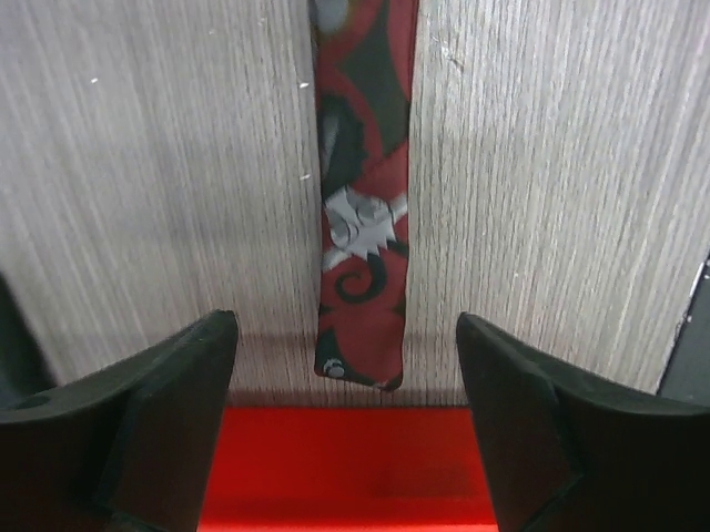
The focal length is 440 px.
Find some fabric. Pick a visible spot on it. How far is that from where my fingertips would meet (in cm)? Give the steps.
Where the fingertips would meet: pixel (346, 321), depth: about 14.9 cm
Fabric: pixel (363, 38), depth: about 13.0 cm
Forward = object depth - fingertip depth = 13.0 - 14.9 = -1.9 cm
Right of the fingertips: about 0.6 cm
Down from the fingertips: about -8.7 cm
Distance = sqrt(forward^2 + right^2 + down^2) = sqrt((-1.9)^2 + 0.6^2 + (-8.7)^2) = 8.9 cm
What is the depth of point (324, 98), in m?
0.14
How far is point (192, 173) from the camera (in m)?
0.18
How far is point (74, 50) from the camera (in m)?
0.16
